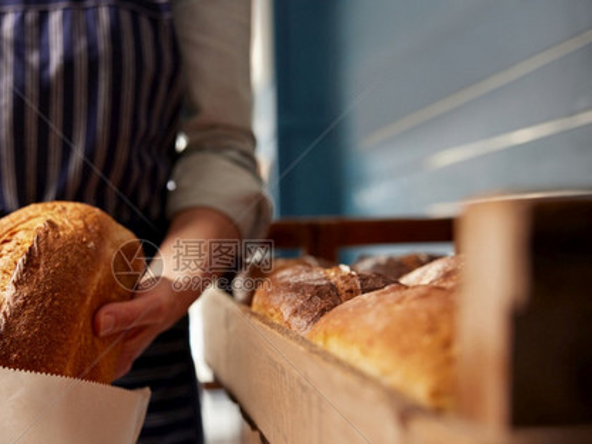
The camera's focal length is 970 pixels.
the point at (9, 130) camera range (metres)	1.005
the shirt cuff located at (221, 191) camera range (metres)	1.027
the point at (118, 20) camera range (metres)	1.014
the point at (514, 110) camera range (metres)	1.327
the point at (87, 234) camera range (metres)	0.846
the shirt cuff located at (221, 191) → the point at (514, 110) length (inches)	20.7
